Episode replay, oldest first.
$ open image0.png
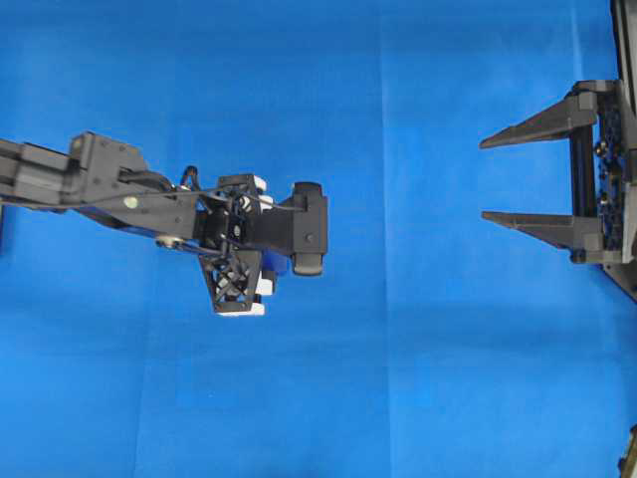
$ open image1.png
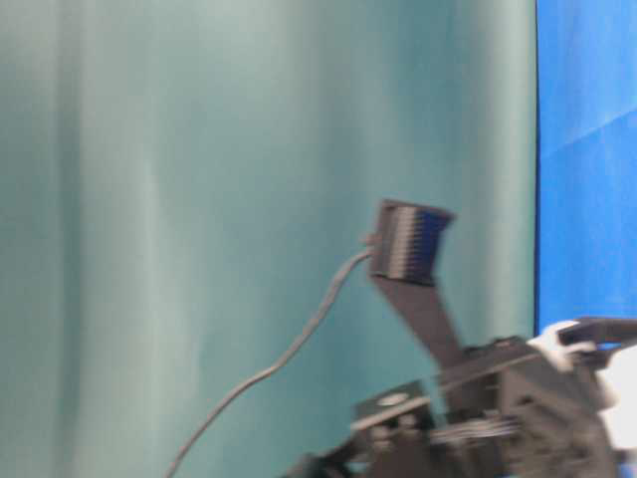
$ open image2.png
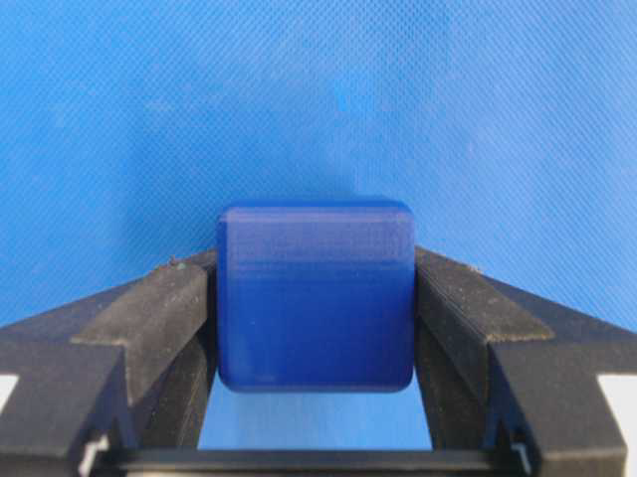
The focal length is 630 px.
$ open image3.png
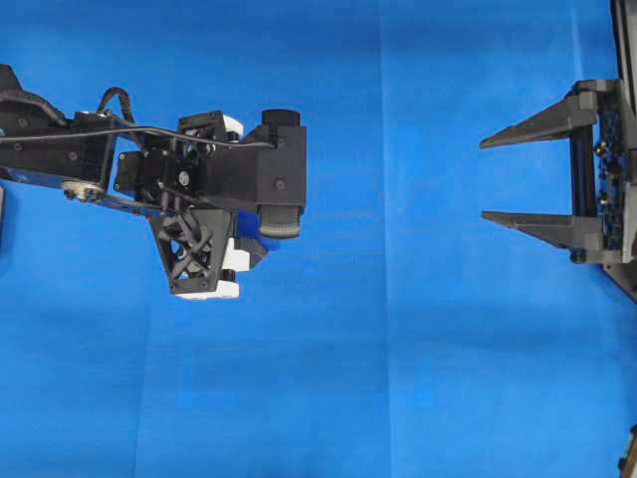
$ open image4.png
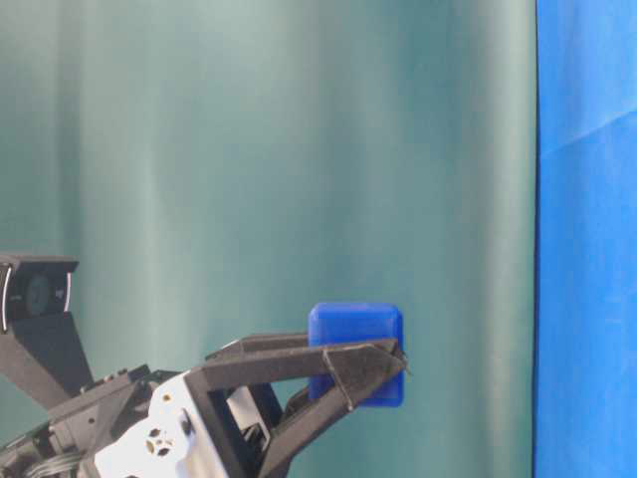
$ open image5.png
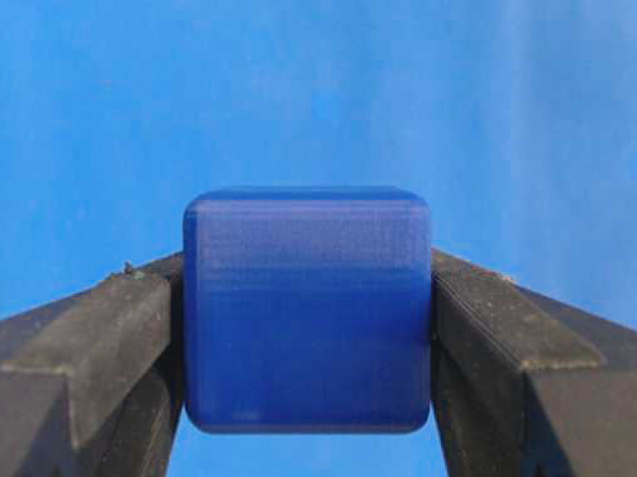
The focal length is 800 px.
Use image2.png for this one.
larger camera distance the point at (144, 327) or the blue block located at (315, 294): the blue block located at (315, 294)
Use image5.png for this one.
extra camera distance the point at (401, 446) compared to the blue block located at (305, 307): 0.23 meters
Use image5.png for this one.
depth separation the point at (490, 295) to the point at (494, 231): 0.23 meters
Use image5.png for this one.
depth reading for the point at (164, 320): 0.14 meters
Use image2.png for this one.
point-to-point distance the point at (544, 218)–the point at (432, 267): 0.06 meters
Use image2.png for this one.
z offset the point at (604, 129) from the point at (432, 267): 0.03 meters
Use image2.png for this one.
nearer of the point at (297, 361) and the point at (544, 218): the point at (297, 361)
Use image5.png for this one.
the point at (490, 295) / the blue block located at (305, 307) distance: 0.03 meters
